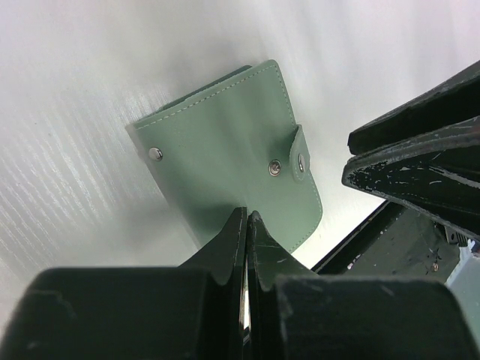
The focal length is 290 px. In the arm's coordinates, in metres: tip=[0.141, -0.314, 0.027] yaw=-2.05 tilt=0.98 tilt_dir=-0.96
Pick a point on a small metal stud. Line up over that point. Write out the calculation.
Small metal stud: at (155, 154)
Going straight down, the gripper lands at: (228, 213)
Error right in the picture ≈ -0.043 m
Error up in the picture ≈ 0.032 m
Picture right, in the arm's axes = (cos(yaw), sin(yaw)) = (cos(-2.05), sin(-2.05)) = (-0.461, -0.887)
Picture up, in the arm's axes = (-sin(yaw), cos(yaw)) = (0.887, -0.461)
Move = error right · picture right + error up · picture up = -0.043 · (-0.461, -0.887) + 0.032 · (0.887, -0.461) = (0.048, 0.023) m
Goal = tip + move = (0.141, -0.314) + (0.048, 0.023) = (0.189, -0.291) m
Distance to move = √(0.048² + 0.023²) = 0.053 m
Lined up before the move (within 0.02 m)? 0.053 ≥ 0.02, so no
